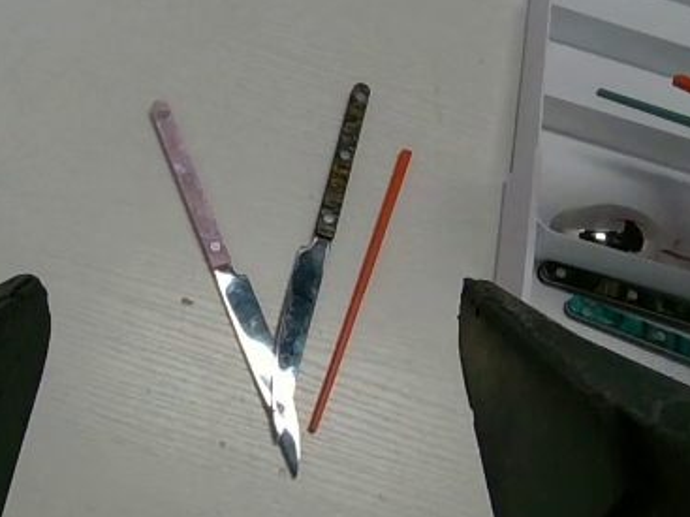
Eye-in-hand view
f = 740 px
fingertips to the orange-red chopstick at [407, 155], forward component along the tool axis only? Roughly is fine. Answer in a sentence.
To be level with the orange-red chopstick at [407, 155], the gripper must still advance 25cm.

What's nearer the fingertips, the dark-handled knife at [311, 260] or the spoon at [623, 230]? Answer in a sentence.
Of the dark-handled knife at [311, 260] and the spoon at [623, 230], the fingers are closer to the dark-handled knife.

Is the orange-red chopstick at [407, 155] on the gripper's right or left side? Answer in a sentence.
Relative to the gripper, the orange-red chopstick at [407, 155] is on the right.

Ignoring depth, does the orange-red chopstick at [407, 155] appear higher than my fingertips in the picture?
Yes.

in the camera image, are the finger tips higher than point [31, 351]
Yes.

